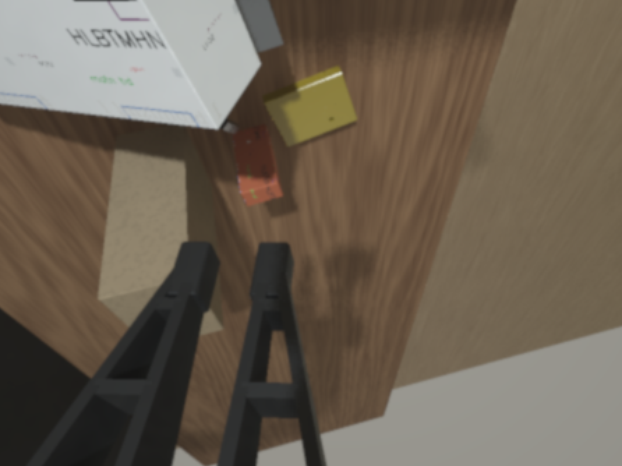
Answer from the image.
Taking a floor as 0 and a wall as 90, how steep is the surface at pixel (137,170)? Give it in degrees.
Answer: 90°
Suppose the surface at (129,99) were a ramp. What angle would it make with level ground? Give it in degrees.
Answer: 34°
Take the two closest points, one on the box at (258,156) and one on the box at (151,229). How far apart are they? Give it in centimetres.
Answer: 3.5 centimetres
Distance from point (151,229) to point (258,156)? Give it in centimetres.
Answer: 10.5 centimetres
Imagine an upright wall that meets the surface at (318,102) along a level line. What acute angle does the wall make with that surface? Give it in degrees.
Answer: 90°
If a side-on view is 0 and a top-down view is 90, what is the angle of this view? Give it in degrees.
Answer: 35°
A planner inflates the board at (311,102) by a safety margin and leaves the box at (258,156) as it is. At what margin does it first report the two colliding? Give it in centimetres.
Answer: 0.9 centimetres
